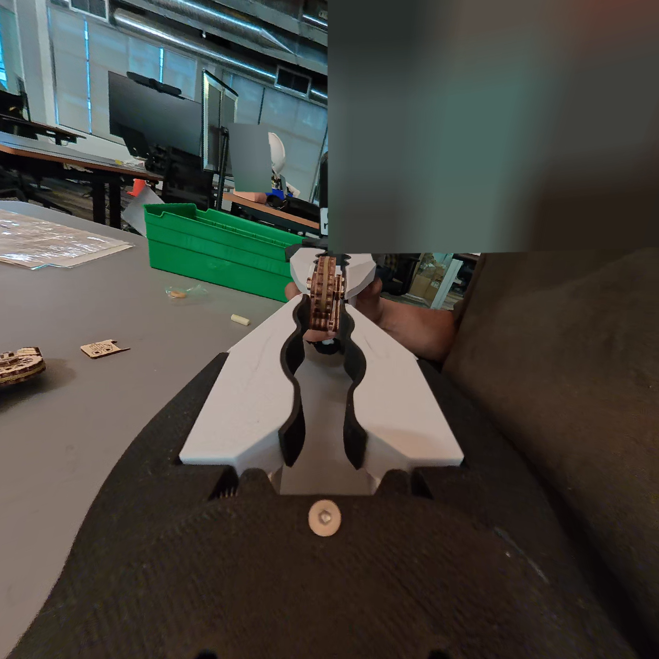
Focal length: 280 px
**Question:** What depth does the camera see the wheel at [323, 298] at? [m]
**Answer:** About 0.139 m from the camera.

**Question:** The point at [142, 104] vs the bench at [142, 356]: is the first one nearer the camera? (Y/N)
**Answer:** N

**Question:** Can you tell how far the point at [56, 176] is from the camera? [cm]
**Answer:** Depth: 192.5 cm.

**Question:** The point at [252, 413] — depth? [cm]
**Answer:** I'd estimate 7.4 cm.

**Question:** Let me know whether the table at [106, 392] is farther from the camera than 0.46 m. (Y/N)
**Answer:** N

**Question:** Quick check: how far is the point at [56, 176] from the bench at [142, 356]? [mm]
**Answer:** ~2615 mm

